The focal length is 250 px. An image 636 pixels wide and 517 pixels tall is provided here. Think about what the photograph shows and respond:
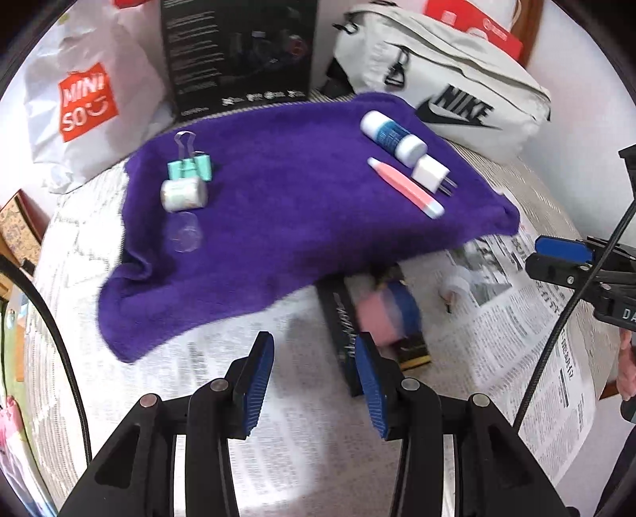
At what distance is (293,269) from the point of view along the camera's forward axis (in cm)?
14.0

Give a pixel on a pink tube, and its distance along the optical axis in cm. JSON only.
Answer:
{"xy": [404, 187], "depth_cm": 20.7}

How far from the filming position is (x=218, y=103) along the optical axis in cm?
27.5

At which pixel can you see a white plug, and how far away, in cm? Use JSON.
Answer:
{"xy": [431, 173], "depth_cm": 20.4}

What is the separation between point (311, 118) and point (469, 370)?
0.300 metres

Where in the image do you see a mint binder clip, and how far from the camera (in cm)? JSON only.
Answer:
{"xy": [189, 165], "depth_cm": 19.3}

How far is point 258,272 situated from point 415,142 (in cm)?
20.7

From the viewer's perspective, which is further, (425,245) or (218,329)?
(425,245)

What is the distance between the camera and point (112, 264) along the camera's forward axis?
166 mm

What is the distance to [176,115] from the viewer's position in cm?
26.6

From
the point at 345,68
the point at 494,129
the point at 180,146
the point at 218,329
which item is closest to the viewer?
the point at 218,329

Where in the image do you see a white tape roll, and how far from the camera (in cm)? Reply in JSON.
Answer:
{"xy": [184, 194], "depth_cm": 16.8}

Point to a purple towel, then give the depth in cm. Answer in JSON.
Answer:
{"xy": [278, 223], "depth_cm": 18.7}

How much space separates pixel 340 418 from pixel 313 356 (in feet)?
0.142

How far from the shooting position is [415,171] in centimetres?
21.6

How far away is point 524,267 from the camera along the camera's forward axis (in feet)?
0.635

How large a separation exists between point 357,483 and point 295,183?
23.5 centimetres

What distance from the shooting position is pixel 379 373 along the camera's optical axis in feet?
0.272

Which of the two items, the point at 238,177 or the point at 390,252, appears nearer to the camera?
the point at 390,252

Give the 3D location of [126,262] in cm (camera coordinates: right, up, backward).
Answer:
(-12.6, 0.9, -12.9)

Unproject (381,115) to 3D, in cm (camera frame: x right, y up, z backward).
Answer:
(7.9, 18.7, -23.2)

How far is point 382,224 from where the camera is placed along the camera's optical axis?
19.4 centimetres

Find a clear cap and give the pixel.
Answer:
(185, 237)
